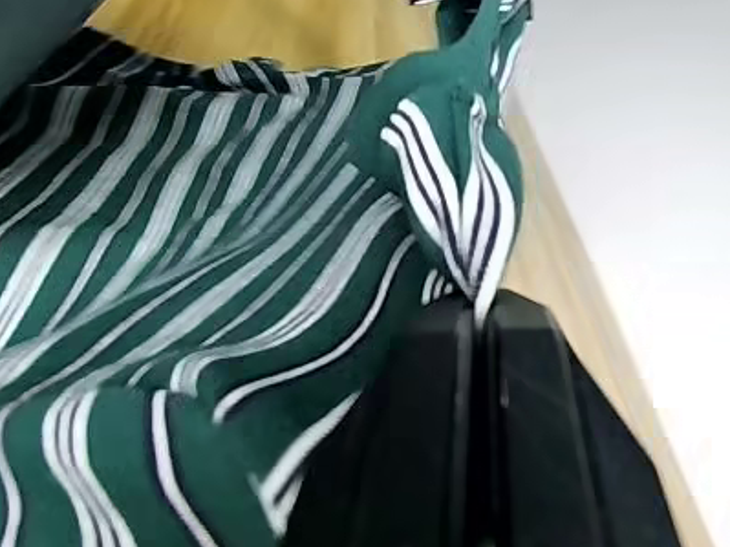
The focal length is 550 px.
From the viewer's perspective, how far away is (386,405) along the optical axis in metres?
0.066

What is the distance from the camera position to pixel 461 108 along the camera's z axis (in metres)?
0.112

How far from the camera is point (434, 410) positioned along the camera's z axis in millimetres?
65

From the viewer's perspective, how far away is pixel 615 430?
0.202ft

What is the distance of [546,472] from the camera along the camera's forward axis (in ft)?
0.189

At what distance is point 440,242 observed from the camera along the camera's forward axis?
0.313ft

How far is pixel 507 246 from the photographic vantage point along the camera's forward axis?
97 mm

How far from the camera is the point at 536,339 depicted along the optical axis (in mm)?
72

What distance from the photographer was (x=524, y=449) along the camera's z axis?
2.34 inches
